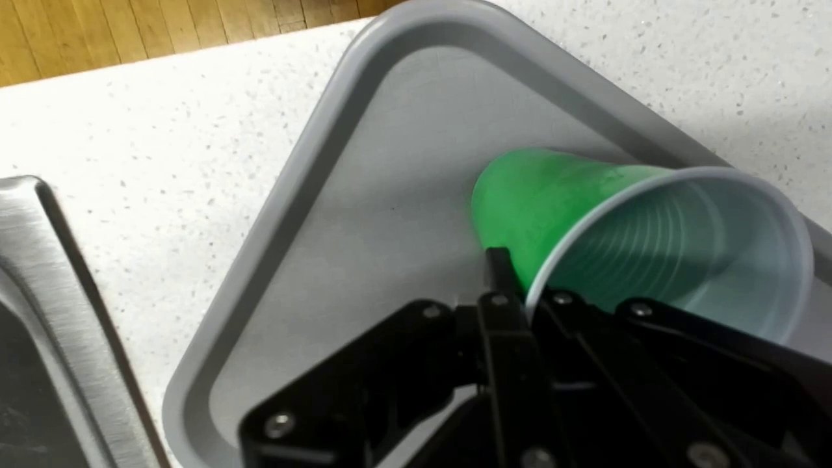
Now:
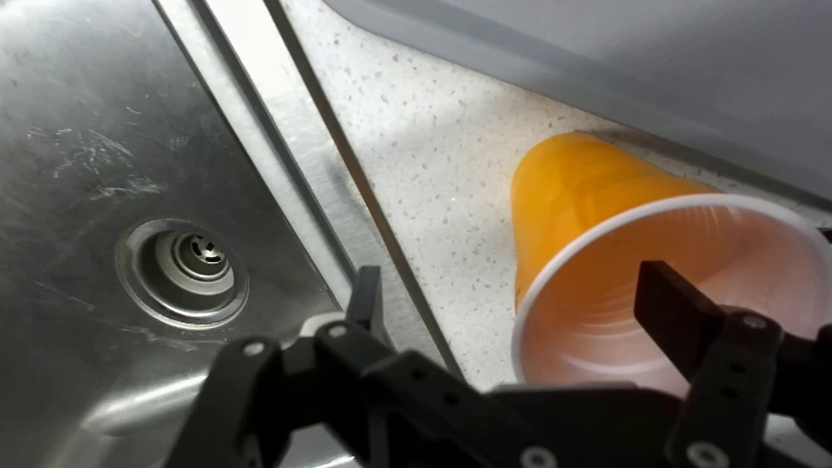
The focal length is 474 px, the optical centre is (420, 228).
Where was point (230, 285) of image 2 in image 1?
out of view
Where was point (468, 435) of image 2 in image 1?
on the gripper
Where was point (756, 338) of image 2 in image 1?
on the gripper
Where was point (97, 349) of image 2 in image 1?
out of view
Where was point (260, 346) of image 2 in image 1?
on the gripper
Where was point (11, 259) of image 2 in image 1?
out of view
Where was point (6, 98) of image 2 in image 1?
out of view
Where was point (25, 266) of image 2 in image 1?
out of view
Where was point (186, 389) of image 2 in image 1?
out of view
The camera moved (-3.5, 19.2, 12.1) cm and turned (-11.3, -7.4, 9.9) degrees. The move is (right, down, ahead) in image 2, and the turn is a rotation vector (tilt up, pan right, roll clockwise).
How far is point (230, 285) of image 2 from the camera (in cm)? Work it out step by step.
In image 1: out of view, so can't triangulate
Depth by eye ≈ 44.7 cm
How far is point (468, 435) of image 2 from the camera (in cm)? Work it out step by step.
In image 1: it moves with the camera, so can't triangulate
Depth by eye ≈ 7.5 cm
